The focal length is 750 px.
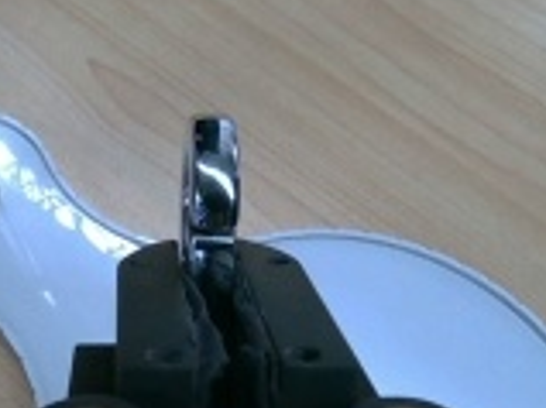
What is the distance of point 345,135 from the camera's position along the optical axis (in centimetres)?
26.1

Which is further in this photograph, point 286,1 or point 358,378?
point 286,1

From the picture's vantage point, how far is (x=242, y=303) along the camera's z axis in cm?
9.5

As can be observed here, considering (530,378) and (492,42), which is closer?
(530,378)

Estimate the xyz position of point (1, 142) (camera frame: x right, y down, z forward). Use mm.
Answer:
(-85, -20, 226)

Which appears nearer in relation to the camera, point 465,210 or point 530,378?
point 530,378

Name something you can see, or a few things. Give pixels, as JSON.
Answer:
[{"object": "small shiny metal ring", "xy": [211, 186]}]

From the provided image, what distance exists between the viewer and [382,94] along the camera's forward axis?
269 millimetres

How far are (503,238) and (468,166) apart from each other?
2.6 centimetres

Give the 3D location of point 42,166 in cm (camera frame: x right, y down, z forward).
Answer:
(-7.2, -1.2, 22.6)

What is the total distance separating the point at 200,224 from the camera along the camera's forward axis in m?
0.103

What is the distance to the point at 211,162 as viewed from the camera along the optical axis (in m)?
0.102

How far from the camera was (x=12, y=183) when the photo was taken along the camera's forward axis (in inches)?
8.76

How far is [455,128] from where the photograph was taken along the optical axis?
0.269 metres

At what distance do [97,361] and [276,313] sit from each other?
2.3cm

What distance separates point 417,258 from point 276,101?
0.233 feet

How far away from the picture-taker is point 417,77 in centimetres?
27.3

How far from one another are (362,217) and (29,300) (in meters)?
0.110
